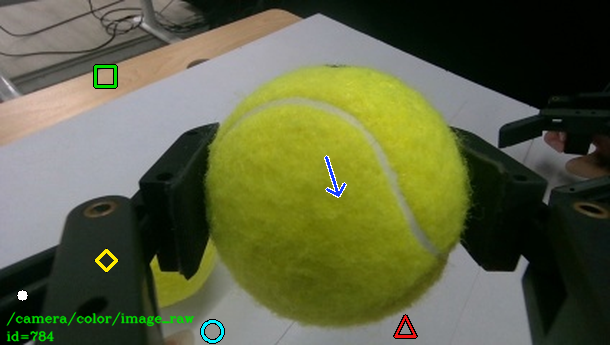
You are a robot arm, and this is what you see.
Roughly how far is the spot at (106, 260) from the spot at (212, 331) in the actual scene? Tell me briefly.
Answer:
Approximately 0.169 m.
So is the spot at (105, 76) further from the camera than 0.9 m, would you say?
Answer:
No.
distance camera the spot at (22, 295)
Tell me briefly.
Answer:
The depth is 0.063 m.
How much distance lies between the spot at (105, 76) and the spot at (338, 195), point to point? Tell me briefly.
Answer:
I'd say 0.465 m.
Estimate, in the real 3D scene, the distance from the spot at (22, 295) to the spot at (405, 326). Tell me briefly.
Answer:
0.218 m or so.
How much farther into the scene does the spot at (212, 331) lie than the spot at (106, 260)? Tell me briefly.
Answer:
Roughly 0.143 m farther from the camera.
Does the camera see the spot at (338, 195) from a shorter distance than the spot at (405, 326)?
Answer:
Yes.
